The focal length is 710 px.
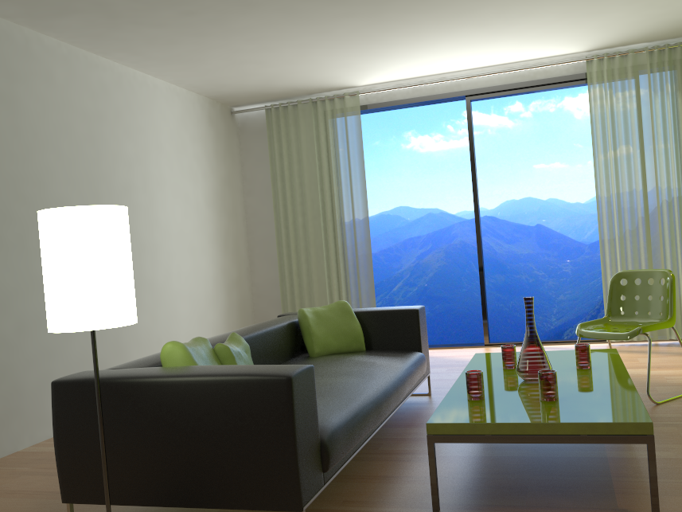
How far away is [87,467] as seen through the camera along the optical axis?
2676 millimetres

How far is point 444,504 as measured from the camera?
2.79 metres

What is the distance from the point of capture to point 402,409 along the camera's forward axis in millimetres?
4480

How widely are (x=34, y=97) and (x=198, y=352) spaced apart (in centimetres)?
252

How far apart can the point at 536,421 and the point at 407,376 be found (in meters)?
1.42

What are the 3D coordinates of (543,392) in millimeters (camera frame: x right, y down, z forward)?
(842, 565, 2923)

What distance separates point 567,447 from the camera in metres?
3.42

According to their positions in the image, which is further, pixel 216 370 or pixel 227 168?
pixel 227 168

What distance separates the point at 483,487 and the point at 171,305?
3.69 m

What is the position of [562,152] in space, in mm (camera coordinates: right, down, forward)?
(3889, -1817, 12453)

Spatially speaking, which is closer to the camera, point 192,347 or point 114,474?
point 114,474

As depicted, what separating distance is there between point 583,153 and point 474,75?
6.41m

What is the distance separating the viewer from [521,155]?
12.7 meters

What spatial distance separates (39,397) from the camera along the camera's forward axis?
440cm

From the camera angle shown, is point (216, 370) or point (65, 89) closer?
point (216, 370)

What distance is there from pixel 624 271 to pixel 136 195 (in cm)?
367

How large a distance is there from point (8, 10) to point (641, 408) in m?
4.06

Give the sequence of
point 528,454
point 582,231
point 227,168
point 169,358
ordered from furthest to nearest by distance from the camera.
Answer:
point 582,231 > point 227,168 > point 528,454 > point 169,358

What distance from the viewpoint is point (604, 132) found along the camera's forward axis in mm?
6339

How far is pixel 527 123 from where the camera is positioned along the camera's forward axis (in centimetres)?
1263

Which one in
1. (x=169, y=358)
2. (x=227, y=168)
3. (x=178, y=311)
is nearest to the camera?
(x=169, y=358)

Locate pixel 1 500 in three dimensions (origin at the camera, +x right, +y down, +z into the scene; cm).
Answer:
(-159, 115, 328)

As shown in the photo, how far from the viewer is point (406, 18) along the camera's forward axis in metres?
5.01
